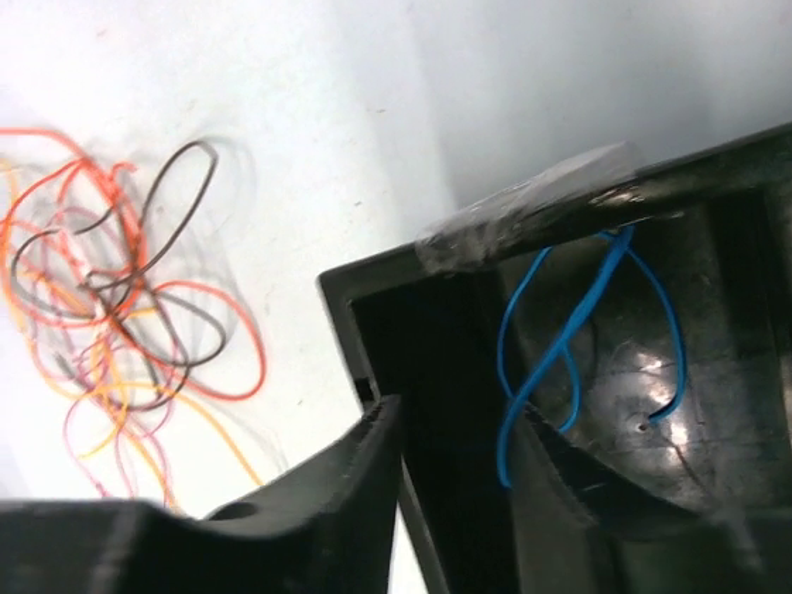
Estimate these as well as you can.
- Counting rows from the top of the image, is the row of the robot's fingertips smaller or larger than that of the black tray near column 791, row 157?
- The row number is larger for the robot's fingertips.
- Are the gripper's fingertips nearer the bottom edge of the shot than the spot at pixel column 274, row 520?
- No.
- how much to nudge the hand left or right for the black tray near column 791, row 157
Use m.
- About 0.060 m right, I think.
